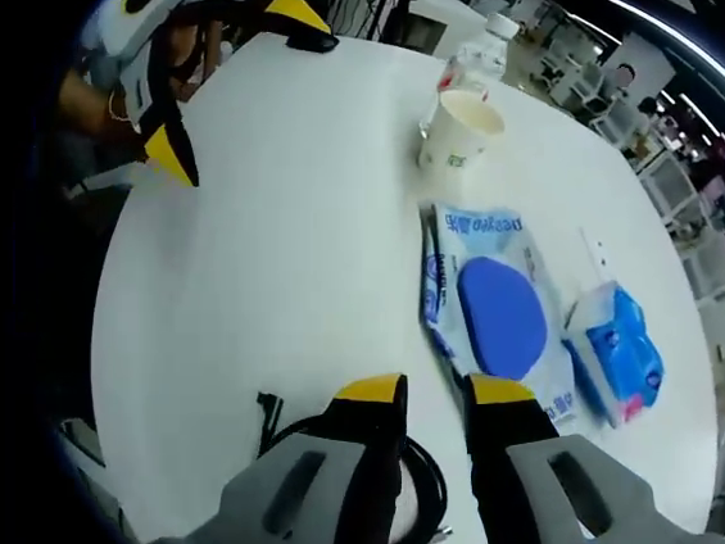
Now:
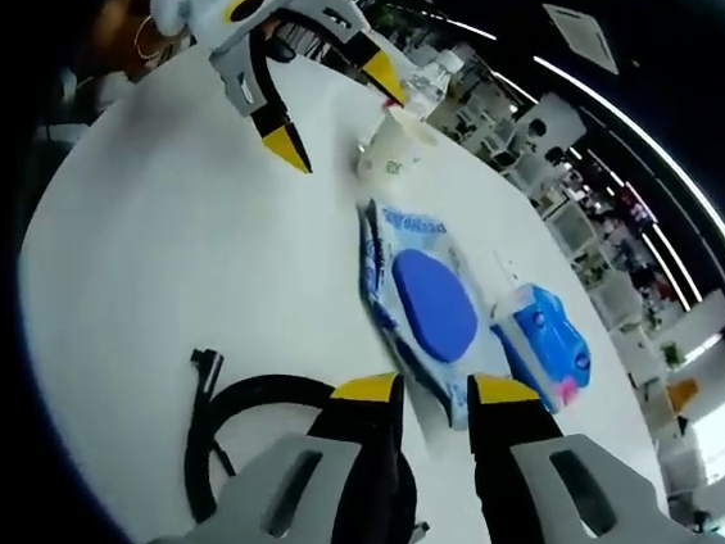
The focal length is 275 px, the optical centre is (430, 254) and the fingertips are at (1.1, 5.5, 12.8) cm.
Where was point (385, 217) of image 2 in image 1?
[448, 224]
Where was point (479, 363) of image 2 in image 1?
[542, 383]
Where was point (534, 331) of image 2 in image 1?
[606, 351]
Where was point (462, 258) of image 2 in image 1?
[538, 259]
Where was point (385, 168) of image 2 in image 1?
[448, 162]
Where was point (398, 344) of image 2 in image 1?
[455, 376]
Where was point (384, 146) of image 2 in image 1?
[441, 139]
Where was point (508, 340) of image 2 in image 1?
[579, 356]
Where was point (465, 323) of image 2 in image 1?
[532, 339]
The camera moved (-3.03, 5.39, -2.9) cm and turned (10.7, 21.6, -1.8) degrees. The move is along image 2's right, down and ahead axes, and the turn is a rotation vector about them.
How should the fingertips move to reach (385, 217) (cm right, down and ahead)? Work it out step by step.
Same point in image 1: (448, 224)
Lens distortion: small
Without the rotation = (448, 224) rotated by (-10.7, -21.6, 1.8) degrees = (341, 275)
Disparity in y = 275 - 217 = 58 px
Pixels from centre = 275 - 254 = 21 px
Depth = (focal length * move down - pixels from centre * move ahead) / disparity = (275 * 5.39 - 21 * (-2.9)) / 58 = (1482.25 - (-60.9)) / 58 = 1543.15 / 58 = 26.6 cm
Right of the camera ~ -4.5 cm
Down from the camera ~ -3.7 cm
From the fingertips = (right, down, depth) - fingertips = (-4.5, -3.7, 26.6) - (1.1, 5.5, 12.8) = (-5.6, -9.2, 13.8) cm
Would the fingertips close on that exact spot? no
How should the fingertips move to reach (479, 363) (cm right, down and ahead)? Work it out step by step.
Same point in image 1: (542, 383)
Lens distortion: too large to triangulate
Depth by eye ~ 23.2 cm
Right of the camera ~ 4.4 cm
Down from the camera ~ 9.9 cm
From the fingertips = (right, down, depth) - fingertips = (4.4, 9.9, 23.2) - (1.1, 5.5, 12.8) = (3.3, 4.4, 10.4) cm
Would the fingertips close on that exact spot? no
